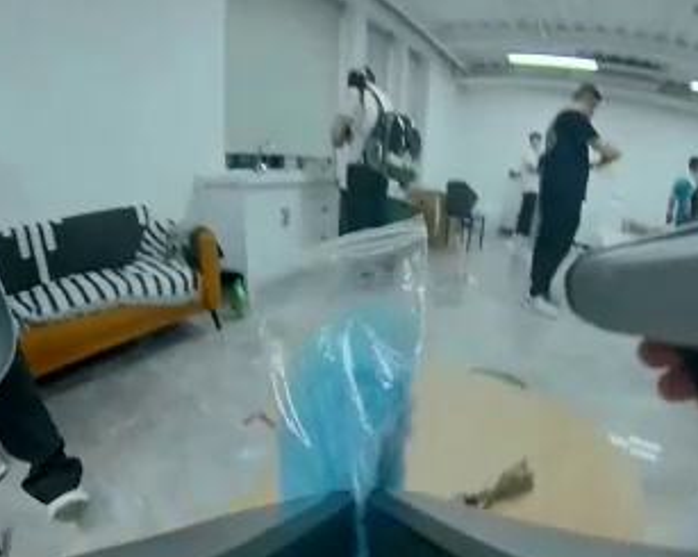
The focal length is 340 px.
<question>Depth estimate for the point at x=492, y=203, please. Tell me briefly.</question>
<answer>Around 540.6 cm.</answer>
<question>Depth estimate for the blue plastic wrapper located at x=351, y=385, please. Tell me briefly.</question>
<answer>Around 10.0 cm.</answer>
<question>Depth estimate for the point at x=653, y=408, please. Tell me briefly.</question>
<answer>Around 120.0 cm.</answer>
<question>Depth estimate for the point at x=253, y=428, please. Tell me briefly.</question>
<answer>Around 107.7 cm.</answer>
<question>Depth estimate for the point at x=562, y=514, please. Tell me briefly.</question>
<answer>Around 34.1 cm.</answer>
<question>Depth estimate for the point at x=508, y=394, please. Tell me briefly.</question>
<answer>Around 60.6 cm.</answer>
<question>How far would I have to move to get from the point at x=492, y=203 to the blue plastic wrapper located at x=351, y=385 in a straight line? Answer in a sentence.</question>
<answer>They're about 594.3 cm apart.</answer>
